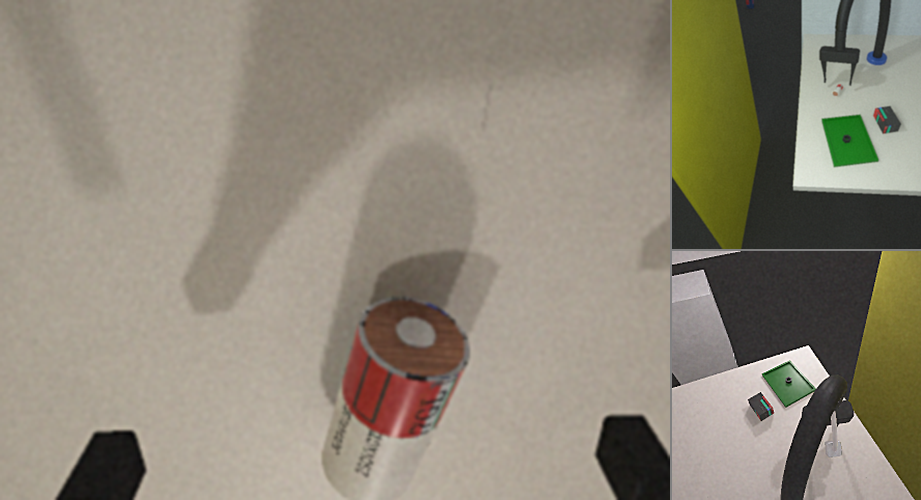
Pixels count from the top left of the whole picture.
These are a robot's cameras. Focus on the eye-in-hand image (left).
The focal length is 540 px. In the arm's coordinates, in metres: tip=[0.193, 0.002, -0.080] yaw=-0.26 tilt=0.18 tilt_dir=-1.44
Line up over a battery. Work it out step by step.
Battery: at (392, 398)
Spot straight below the gripper: (367, 399)
Error right in the picture: about 0.005 m
Error up in the picture: about 0.003 m
Picture right, in the arm's axes = (cos(yaw), sin(yaw)) = (cos(-0.26), sin(-0.26)) = (0.966, -0.257)
Picture up, in the arm's axes = (-sin(yaw), cos(yaw)) = (0.257, 0.966)
Move = error right * picture right + error up * picture up = 0.005 * (0.966, -0.257) + 0.003 * (0.257, 0.966) = (0.006, 0.002) m
Target = tip + move = (0.193, 0.002) + (0.006, 0.002) = (0.199, 0.004) m
Distance to move = sqrt(0.006^2 + 0.002^2) = 0.006 m
Already lined up (within 0.02 m)? 0.006 < 0.02, so yes
